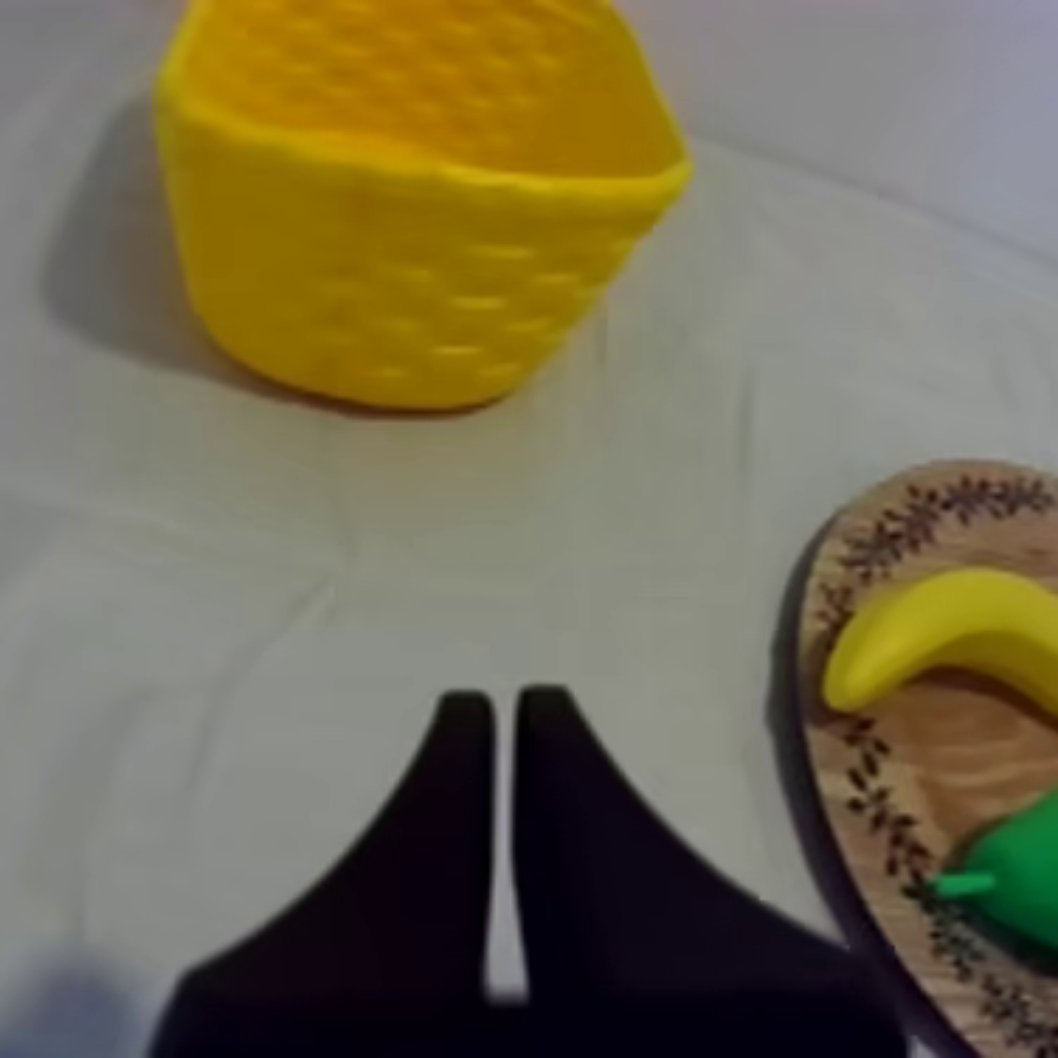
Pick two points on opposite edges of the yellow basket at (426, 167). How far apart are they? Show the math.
Physical span ≈ 17.3 cm
Opposite edges: (173, 204), (668, 204)
Span in the image = 668 − 173 = 495 px
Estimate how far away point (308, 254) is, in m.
0.355
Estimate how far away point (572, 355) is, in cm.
50.0
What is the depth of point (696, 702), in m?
0.369
